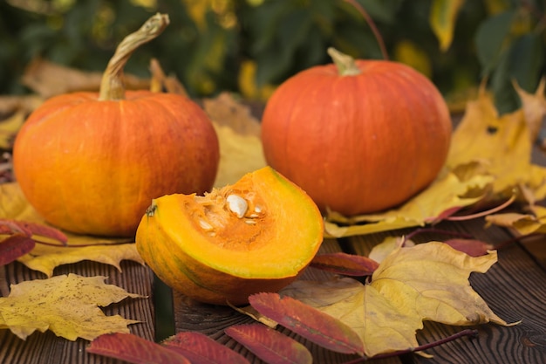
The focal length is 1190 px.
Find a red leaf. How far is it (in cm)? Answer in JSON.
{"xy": [308, 322], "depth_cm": 78.4}
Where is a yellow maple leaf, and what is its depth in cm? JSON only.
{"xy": [403, 296], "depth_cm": 84.9}
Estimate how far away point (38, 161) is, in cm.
99.2
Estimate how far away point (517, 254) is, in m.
0.980
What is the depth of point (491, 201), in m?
1.092
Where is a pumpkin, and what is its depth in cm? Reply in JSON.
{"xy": [112, 150], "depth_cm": 97.6}
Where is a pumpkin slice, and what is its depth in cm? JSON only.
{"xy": [232, 238], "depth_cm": 84.8}
